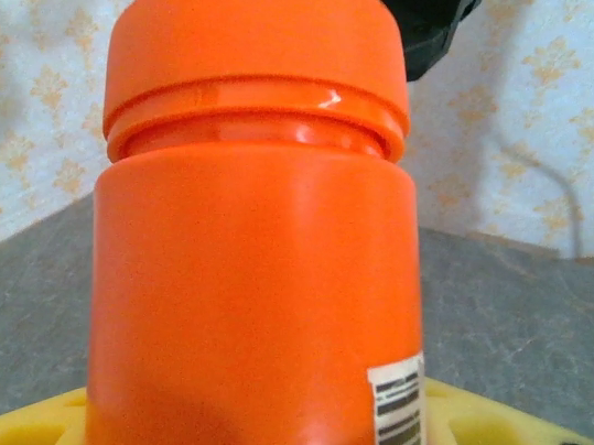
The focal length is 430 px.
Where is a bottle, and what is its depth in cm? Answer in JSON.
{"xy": [256, 278], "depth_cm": 4.9}
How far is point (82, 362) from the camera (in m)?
0.377
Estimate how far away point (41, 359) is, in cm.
37.9
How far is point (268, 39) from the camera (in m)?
0.052
